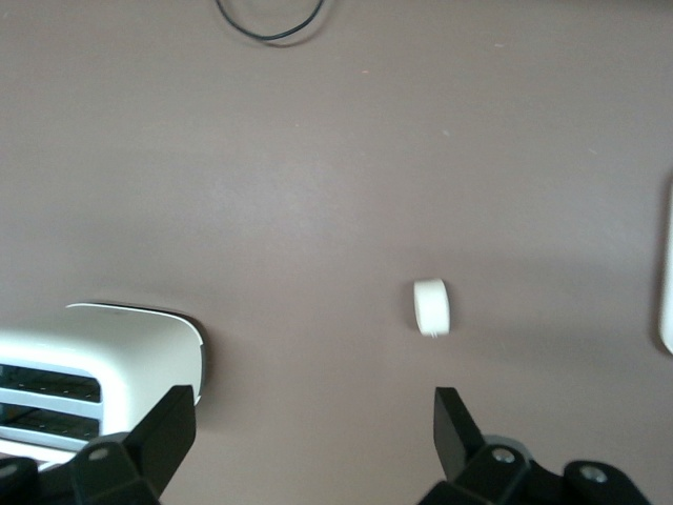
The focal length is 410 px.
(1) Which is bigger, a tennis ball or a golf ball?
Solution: A tennis ball is bigger than a golf ball.
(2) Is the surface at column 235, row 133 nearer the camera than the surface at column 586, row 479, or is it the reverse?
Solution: the surface at column 586, row 479
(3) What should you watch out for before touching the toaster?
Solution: Check it's cool and unplugged first.
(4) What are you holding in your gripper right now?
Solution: I'm not holding anything; my gripper is open and empty.
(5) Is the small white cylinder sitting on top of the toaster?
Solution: No, it's on the flat surface, to the right of the toaster.
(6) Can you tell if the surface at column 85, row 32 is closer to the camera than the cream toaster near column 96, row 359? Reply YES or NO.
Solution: NO
